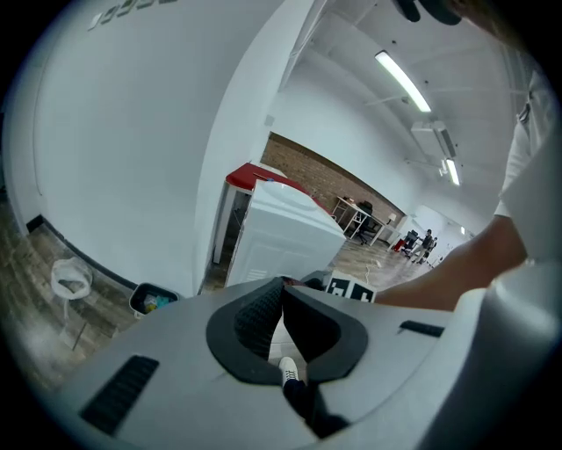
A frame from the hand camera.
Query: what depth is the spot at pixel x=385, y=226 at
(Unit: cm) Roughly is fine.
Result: ~313 centimetres
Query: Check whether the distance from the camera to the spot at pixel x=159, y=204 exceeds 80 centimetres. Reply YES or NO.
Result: NO
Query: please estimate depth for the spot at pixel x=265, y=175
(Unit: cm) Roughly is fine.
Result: ~130 centimetres
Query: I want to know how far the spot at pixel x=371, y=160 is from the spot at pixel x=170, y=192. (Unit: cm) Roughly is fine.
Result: ~375 centimetres
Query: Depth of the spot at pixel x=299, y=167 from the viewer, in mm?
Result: ~2733 millimetres
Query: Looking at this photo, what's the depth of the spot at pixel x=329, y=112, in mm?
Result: ~2152 millimetres
